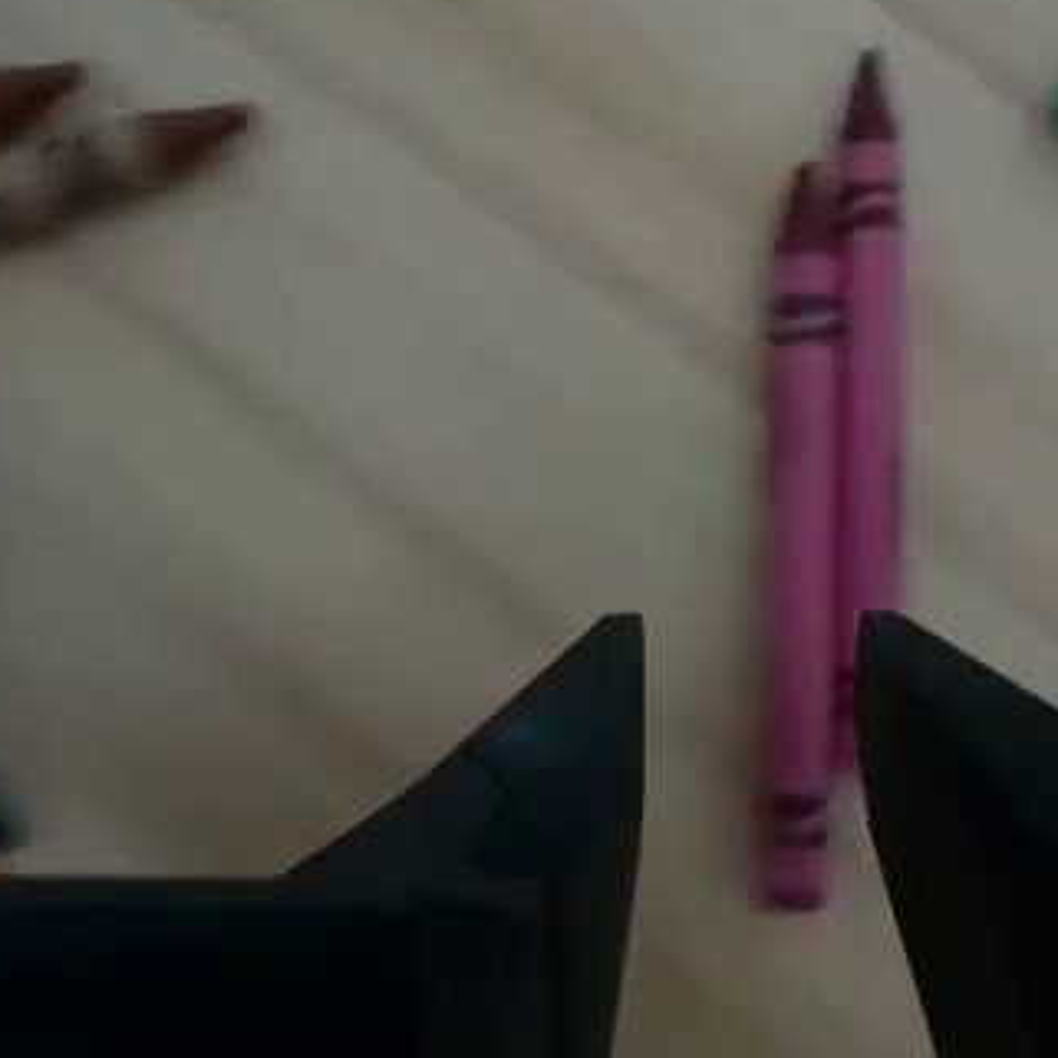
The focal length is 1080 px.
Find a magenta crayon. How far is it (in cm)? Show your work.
Pixel: (809, 331)
Opposite edges: (796, 908), (808, 166)
Span in pixels = sqrt((808 - 796)**2 + (908 - 166)**2) = 742 px
True span ~ 9.4 cm
Depth = focal length * true span / span in pixels = 1080 * 9.4 / 742 = 13.7 cm
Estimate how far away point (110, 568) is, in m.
0.129
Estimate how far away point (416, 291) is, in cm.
13.8
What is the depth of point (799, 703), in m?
0.132
